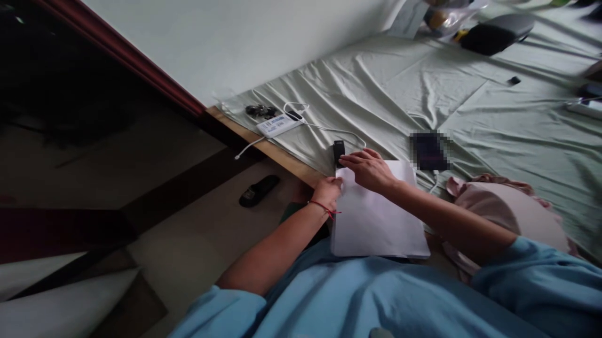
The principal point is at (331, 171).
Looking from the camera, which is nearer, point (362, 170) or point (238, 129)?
point (362, 170)

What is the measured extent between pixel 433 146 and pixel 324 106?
422 mm

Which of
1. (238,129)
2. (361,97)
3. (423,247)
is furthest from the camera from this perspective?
(361,97)

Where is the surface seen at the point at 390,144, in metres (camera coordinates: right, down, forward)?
(0.187, -0.114, 0.470)

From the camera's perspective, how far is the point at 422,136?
1.615 ft

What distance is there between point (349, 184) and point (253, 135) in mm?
382

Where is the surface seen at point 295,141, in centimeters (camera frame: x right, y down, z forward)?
(-11.9, -12.5, 47.5)

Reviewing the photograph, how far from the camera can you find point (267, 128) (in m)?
0.464

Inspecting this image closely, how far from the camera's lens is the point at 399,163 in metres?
0.420

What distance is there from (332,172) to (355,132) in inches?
8.12

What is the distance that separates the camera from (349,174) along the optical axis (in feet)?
1.317

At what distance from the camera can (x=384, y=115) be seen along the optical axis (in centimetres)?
52.1

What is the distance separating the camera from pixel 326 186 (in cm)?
32.0

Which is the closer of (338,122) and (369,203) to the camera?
(369,203)

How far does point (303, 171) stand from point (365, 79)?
58.9 cm

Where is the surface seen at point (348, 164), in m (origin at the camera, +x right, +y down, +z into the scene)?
(0.038, -0.021, 0.347)

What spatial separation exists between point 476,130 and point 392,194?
0.485 meters

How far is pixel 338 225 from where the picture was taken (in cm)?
32.8

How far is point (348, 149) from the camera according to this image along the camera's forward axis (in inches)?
18.17

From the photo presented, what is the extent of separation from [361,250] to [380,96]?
669 mm

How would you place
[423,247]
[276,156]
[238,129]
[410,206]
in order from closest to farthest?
[410,206], [423,247], [276,156], [238,129]

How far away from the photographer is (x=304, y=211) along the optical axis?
280 mm

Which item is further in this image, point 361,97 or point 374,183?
point 361,97
